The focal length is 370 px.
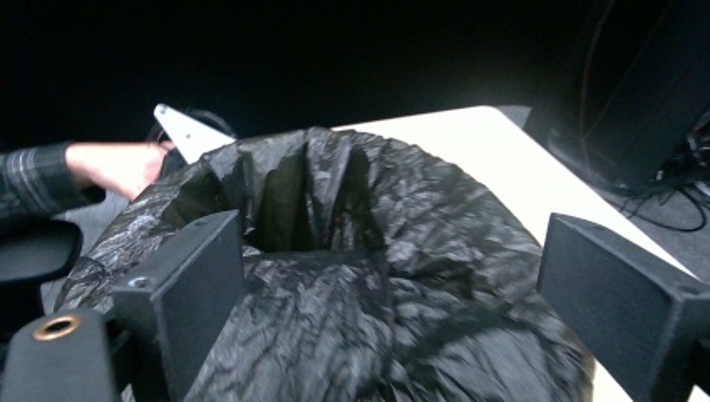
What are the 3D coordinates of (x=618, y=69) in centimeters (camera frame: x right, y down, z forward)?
(100.2, -49.8, 136.9)

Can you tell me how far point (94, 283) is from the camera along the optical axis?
0.496 ft

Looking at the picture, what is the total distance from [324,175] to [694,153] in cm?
190.7

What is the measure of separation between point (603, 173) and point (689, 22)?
0.618 m

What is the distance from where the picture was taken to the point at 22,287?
0.378 meters

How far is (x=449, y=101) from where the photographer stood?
58.79 inches

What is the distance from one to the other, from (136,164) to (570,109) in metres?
1.709

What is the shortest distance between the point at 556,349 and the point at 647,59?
1.602 m

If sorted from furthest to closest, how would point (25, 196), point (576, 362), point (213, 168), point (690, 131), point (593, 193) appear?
point (690, 131)
point (593, 193)
point (25, 196)
point (213, 168)
point (576, 362)

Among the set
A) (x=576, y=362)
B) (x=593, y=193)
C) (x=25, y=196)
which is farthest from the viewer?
(x=593, y=193)

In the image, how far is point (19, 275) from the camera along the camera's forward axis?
14.72 inches

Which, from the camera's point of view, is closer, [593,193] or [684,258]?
[593,193]

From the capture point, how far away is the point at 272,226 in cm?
25.1

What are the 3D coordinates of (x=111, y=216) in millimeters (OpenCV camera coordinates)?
(-871, 58, 1295)

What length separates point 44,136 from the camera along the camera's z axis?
3.452 ft

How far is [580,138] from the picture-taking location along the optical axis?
1.587 meters

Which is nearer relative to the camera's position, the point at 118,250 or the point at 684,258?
the point at 118,250

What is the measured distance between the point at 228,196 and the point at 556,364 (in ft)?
0.641

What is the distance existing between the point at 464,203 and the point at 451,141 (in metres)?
0.399

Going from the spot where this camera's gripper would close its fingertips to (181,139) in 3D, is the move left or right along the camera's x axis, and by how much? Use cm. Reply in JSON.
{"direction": "left", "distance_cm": 16.4}

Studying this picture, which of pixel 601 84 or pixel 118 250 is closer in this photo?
pixel 118 250

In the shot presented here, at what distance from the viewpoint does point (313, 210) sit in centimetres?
25.4

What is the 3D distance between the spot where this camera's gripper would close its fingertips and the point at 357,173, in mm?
136

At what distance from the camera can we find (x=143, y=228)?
7.07 inches

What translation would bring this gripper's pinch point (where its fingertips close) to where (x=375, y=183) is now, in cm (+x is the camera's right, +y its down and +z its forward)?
(0.5, -1.8, 13.1)

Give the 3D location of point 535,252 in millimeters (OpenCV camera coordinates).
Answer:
(89, 25, 180)

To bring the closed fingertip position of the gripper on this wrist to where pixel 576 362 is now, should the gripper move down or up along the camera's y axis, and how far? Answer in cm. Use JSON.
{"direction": "down", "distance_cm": 5.8}
